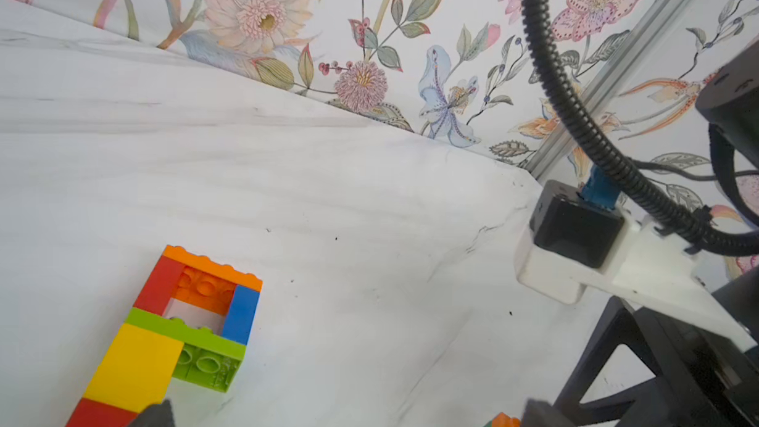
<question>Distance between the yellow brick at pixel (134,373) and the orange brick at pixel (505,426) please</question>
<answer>19.6 cm.</answer>
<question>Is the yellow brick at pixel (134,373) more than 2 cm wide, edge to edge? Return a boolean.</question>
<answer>True</answer>
